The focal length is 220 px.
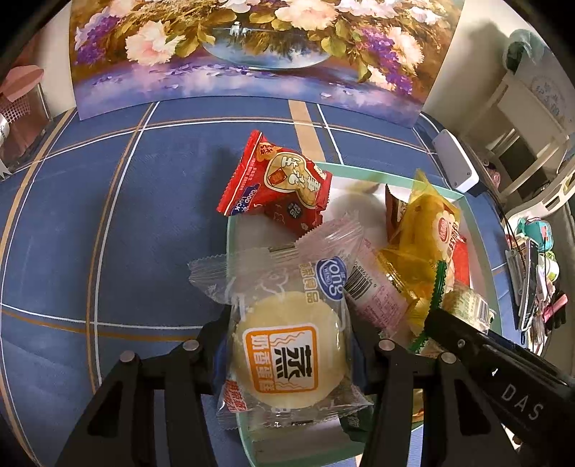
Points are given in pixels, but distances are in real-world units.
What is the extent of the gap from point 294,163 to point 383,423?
14.5cm

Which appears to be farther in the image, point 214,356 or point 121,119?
point 121,119

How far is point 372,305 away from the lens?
131 mm

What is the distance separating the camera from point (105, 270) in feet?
0.45

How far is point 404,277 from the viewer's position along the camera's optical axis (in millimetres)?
140

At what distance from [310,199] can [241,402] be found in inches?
5.01

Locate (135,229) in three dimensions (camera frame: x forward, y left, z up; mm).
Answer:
(156, 129, 15)

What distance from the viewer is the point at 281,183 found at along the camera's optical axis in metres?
0.14

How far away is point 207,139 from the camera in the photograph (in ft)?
0.69

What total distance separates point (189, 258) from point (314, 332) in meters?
0.12

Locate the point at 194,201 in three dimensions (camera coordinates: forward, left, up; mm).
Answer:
(177, 79, 39)

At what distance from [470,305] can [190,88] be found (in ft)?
1.26

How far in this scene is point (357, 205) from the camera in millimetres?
206

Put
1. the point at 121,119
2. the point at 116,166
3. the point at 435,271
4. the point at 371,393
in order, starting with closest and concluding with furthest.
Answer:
the point at 371,393
the point at 435,271
the point at 116,166
the point at 121,119

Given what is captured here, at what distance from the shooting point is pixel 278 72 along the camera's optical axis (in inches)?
9.14

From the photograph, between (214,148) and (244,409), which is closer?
(244,409)

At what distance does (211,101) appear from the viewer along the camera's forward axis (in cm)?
24.1
